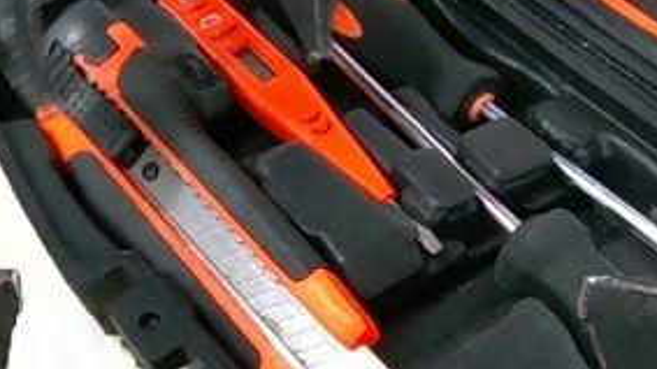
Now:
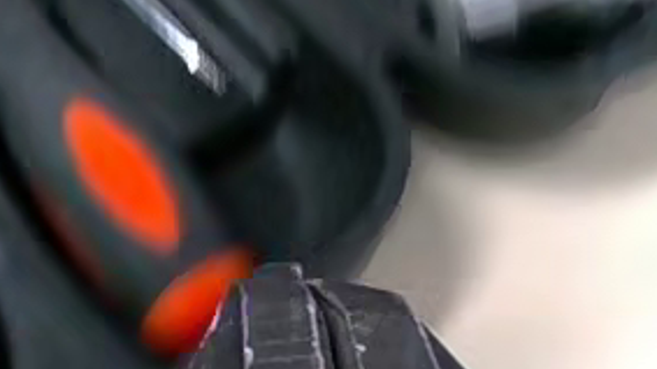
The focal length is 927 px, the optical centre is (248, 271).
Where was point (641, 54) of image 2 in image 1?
out of view
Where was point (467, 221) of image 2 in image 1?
out of view
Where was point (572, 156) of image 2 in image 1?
out of view
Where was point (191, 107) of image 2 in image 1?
out of view
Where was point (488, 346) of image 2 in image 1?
out of view
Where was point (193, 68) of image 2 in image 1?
out of view
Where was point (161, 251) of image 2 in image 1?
out of view
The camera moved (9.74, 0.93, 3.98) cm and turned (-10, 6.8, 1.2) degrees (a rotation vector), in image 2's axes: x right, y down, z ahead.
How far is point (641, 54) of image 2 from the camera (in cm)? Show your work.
In image 1: out of view, so can't triangulate
Estimated depth ≈ 16.5 cm
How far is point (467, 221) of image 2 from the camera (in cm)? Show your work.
In image 1: out of view, so can't triangulate
Estimated depth ≈ 17.1 cm
